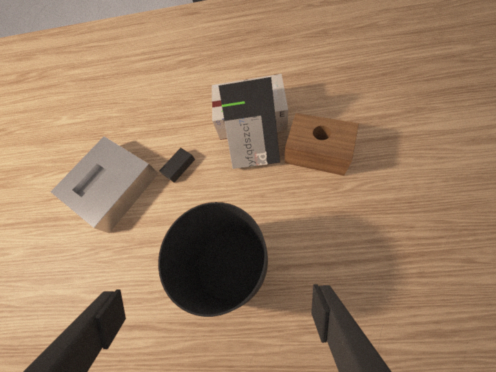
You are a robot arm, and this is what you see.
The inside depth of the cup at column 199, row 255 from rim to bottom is 8.2cm.
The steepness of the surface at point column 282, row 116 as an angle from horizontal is 90 deg.
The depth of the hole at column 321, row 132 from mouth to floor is 2.7cm.
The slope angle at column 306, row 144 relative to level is 0 deg.
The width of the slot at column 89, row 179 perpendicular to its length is 2.0cm.
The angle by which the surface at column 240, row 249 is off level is 0 deg.
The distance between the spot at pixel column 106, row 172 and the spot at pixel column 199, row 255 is 16.8cm.
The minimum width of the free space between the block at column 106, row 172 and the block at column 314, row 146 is 17.8cm.
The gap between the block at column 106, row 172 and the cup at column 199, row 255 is 11.4cm.
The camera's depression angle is 65 deg.
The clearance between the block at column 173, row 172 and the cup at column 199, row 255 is 9.3cm.
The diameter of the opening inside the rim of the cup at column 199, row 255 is 9.0cm.
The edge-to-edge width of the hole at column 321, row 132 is 2.1cm.
